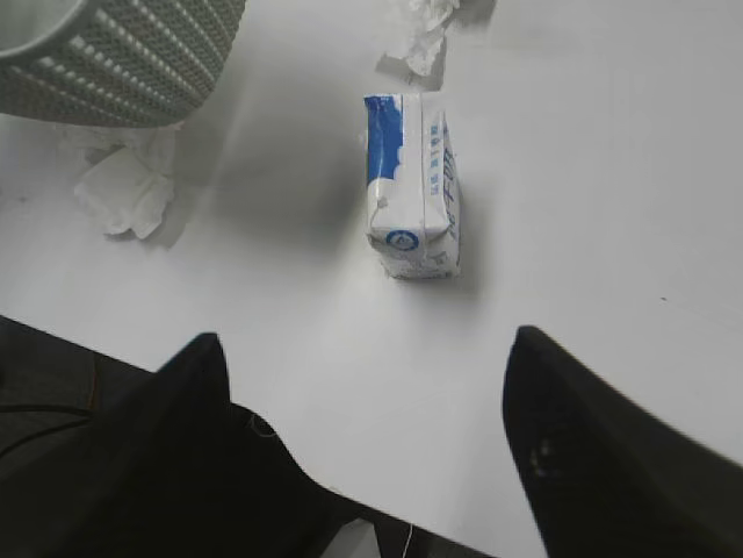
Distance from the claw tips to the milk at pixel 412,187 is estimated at 0.118 m.
